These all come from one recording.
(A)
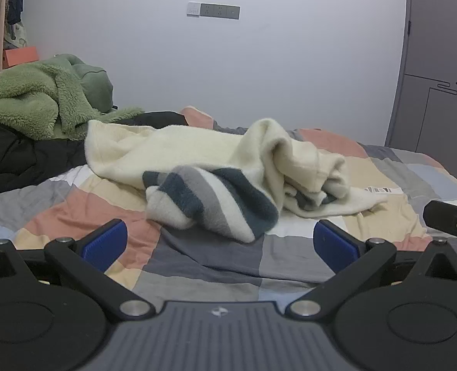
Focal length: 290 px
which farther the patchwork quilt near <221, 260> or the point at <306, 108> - The point at <306, 108>
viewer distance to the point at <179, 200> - 45.8 centimetres
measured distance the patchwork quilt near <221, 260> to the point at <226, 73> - 179.6 centimetres
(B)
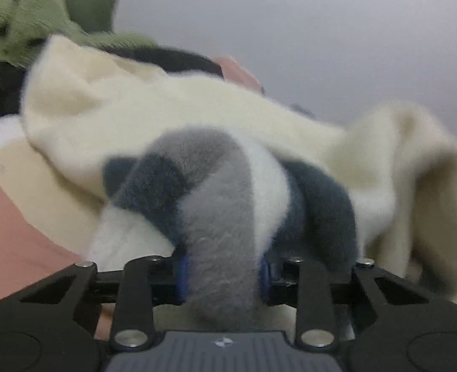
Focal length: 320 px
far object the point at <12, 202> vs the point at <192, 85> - The point at <192, 85>
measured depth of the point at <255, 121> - 34.4 centimetres
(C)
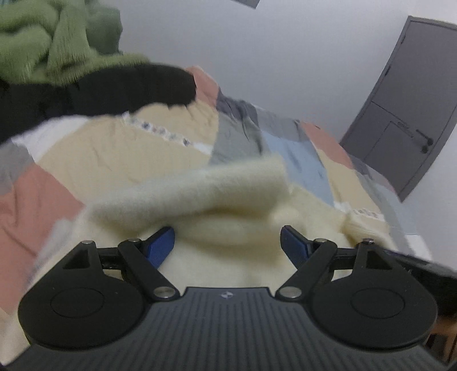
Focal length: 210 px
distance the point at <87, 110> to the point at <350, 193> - 64.8 centimetres
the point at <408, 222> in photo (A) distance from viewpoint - 56.4 centimetres
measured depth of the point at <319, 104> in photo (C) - 179.5 centimetres
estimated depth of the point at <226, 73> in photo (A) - 197.8 centimetres
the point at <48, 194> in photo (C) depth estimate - 18.3 centimetres
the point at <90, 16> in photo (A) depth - 173.3 centimetres
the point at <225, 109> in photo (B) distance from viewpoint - 34.4 centimetres
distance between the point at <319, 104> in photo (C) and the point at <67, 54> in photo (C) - 197.8 centimetres
